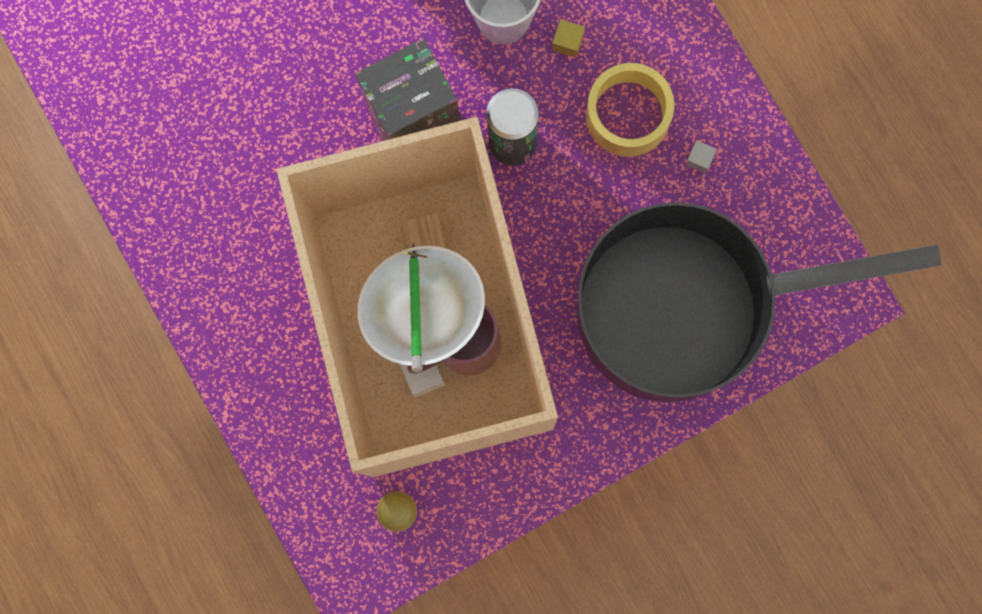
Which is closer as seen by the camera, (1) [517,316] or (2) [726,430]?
(1) [517,316]

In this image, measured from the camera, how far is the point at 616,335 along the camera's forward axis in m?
1.746

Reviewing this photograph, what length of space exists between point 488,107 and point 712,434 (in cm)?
98.5

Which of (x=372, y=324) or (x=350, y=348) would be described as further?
(x=350, y=348)

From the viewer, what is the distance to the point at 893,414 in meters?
2.482

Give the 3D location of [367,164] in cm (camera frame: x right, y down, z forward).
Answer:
(-12.3, -14.1, 159.7)

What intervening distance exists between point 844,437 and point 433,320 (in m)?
1.046

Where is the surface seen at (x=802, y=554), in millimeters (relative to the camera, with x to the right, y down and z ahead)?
(475, 377, 2457)

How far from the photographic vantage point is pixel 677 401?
172.1 cm

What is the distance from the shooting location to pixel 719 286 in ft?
5.745

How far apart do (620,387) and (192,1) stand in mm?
644

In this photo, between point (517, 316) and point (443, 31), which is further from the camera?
point (443, 31)

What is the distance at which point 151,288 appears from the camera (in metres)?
1.766

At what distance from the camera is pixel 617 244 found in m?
1.759

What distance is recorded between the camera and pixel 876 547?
8.059 ft

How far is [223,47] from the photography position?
1.800 metres

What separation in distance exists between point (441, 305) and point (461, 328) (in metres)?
0.036
